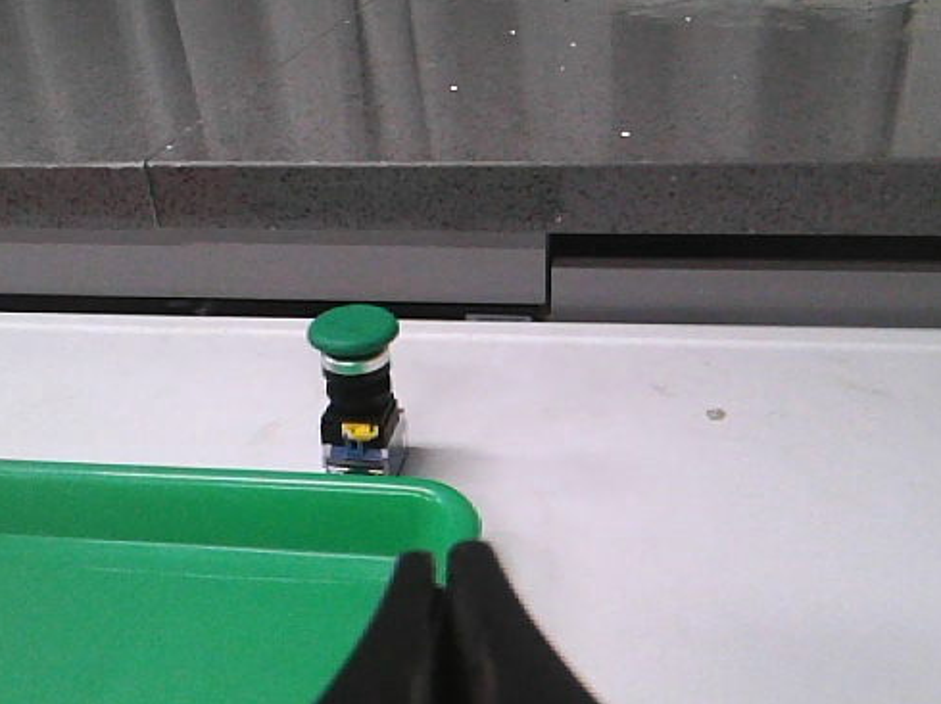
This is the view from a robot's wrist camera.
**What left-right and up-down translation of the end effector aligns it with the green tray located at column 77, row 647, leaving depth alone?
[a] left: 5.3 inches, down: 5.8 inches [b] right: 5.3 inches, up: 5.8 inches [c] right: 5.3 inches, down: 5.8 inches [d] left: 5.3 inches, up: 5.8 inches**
[a] left: 5.3 inches, down: 5.8 inches

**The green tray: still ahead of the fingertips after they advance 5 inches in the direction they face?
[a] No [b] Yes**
[b] Yes

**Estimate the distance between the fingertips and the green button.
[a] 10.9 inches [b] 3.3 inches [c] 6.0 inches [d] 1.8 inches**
[a] 10.9 inches

